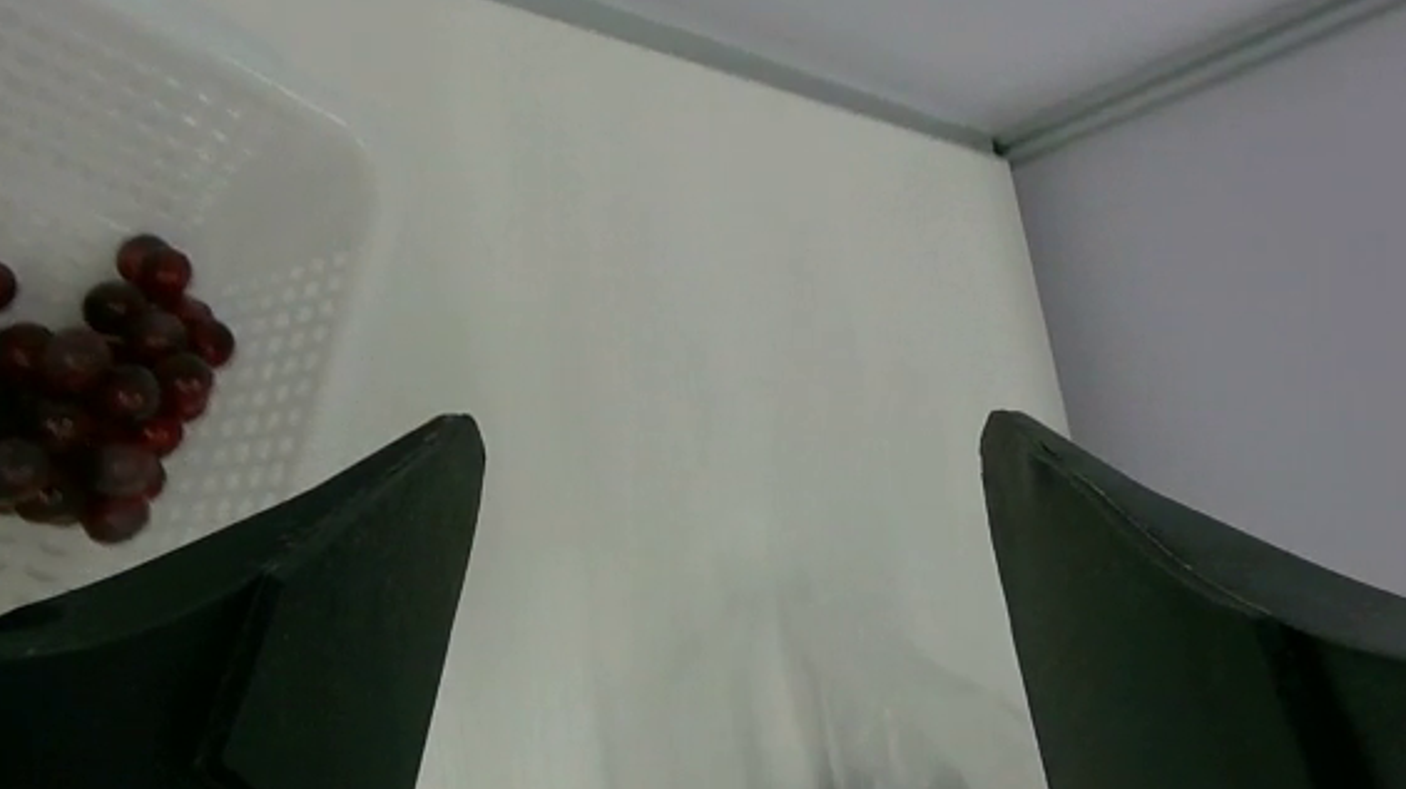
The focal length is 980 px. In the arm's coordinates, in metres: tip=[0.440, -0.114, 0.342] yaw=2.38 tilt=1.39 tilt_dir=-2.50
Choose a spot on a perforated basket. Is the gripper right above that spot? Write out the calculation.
Perforated basket: at (88, 113)
Spot straight below the gripper: (160, 636)
Error right in the picture ≈ -0.079 m
Error up in the picture ≈ 0.171 m
Picture right, in the arm's axes = (cos(yaw), sin(yaw)) = (cos(2.38), sin(2.38)) = (-0.724, 0.690)
Picture up, in the arm's axes = (-sin(yaw), cos(yaw)) = (-0.690, -0.724)
Move = error right · picture right + error up · picture up = -0.079 · (-0.724, 0.690) + 0.171 · (-0.690, -0.724) = (-0.061, -0.178) m
New position = tip + move = (0.440, -0.114) + (-0.061, -0.178) = (0.379, -0.292) m
Length of the move = √((-0.061)² + (-0.178)²) = 0.188 m
Lined up (within 0.02 m)? 0.188 ≥ 0.02, so no
